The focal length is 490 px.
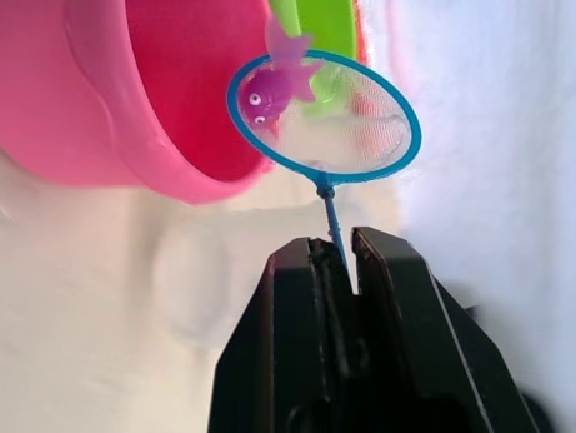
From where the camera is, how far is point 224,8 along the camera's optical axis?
0.688ft

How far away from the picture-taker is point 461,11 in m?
0.624

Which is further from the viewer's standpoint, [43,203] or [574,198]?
[574,198]

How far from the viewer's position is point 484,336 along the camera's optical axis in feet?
0.211

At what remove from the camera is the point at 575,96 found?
0.631m

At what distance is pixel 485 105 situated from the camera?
665 mm

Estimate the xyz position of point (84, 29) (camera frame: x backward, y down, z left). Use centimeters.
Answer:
(-14.8, -5.5, 6.0)

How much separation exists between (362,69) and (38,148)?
5.01 inches

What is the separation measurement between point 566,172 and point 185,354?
598mm

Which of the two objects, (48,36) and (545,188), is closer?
(48,36)

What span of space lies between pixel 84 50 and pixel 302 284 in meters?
0.119

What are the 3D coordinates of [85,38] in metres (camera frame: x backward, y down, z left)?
(-0.149, -0.053, 0.060)

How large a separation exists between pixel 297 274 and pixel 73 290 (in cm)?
18.6

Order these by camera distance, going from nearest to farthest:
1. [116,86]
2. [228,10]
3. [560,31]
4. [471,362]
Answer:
[471,362] < [116,86] < [228,10] < [560,31]

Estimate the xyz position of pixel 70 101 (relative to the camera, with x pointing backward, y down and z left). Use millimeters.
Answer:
(-163, -37, 71)

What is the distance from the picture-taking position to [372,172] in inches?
6.93

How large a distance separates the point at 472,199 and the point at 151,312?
1.869 feet

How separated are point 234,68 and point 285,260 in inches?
6.12

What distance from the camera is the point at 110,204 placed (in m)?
0.247

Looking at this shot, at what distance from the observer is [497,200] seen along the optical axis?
706mm

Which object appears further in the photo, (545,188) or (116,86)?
(545,188)

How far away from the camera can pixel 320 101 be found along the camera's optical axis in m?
0.182

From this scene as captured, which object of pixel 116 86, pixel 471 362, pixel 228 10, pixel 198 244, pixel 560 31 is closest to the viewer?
pixel 471 362
